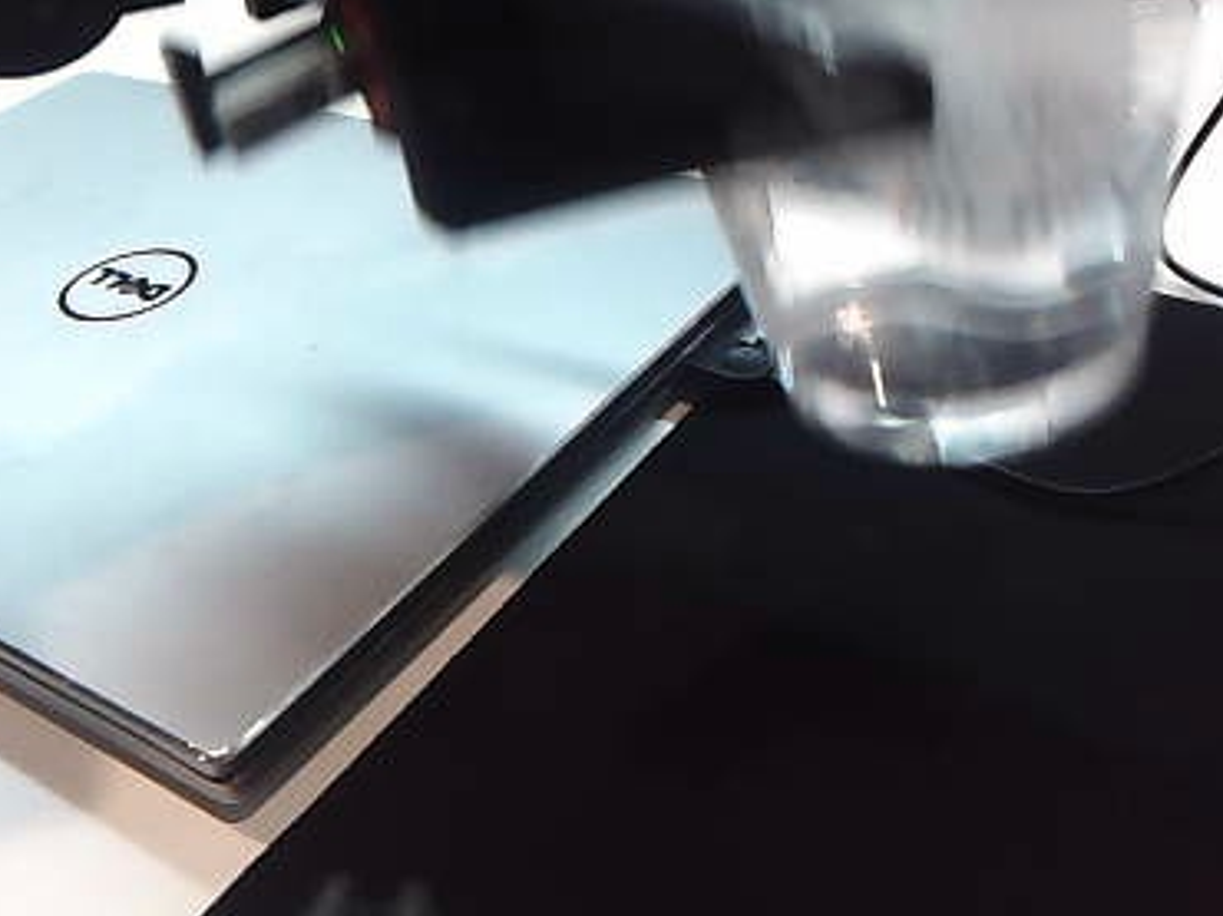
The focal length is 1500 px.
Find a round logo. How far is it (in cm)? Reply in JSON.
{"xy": [123, 286], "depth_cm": 43.2}
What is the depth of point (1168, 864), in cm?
23.7
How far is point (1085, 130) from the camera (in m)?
0.22
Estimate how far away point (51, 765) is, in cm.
30.4
